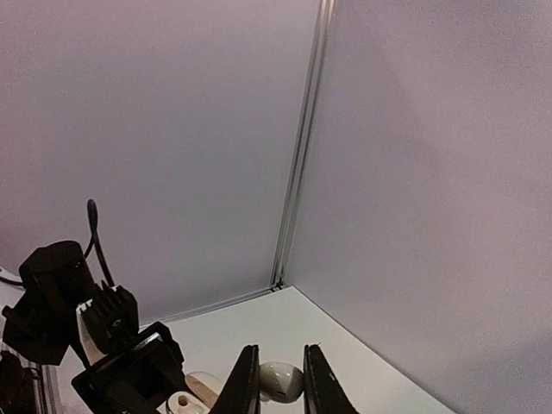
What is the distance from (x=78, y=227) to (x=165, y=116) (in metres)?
0.289

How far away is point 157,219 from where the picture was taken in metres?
0.619

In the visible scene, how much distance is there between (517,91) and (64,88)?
2.606ft

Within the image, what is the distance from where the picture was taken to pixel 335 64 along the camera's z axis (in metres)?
0.681

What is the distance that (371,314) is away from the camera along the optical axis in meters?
0.670

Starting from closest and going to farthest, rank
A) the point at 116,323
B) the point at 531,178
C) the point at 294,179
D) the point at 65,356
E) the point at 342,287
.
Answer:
the point at 116,323
the point at 531,178
the point at 65,356
the point at 342,287
the point at 294,179

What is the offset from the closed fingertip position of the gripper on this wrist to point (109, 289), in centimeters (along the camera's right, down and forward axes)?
(-10.5, -0.1, 6.4)

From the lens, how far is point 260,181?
30.31 inches

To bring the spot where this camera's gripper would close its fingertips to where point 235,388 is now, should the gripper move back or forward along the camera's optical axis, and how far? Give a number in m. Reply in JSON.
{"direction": "back", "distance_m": 0.027}

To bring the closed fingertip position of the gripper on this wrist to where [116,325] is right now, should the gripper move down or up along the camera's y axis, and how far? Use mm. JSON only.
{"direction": "down", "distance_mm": 24}

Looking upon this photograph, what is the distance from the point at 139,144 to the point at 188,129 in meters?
0.111

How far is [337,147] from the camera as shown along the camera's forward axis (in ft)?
2.339

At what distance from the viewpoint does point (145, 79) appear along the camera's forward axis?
49.1 centimetres

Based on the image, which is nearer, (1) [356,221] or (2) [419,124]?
(2) [419,124]

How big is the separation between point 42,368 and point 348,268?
76.2 cm

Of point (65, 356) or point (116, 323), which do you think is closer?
point (116, 323)

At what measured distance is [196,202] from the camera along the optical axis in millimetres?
669

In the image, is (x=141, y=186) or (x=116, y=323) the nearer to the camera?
(x=116, y=323)

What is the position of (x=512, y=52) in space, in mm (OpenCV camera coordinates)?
(415, -271, 352)

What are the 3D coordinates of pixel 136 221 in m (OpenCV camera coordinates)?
(-0.304, 0.033, 0.588)

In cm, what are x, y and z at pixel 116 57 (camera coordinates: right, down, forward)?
(-29.5, -27.2, 43.6)

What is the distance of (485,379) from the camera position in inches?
16.95

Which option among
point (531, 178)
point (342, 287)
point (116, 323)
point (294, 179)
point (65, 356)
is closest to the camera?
point (116, 323)

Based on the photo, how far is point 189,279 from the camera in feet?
2.405

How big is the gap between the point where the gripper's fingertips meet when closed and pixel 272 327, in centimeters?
66.9

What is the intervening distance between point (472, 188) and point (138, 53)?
67.1 centimetres

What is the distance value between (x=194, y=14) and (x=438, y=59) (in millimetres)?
496
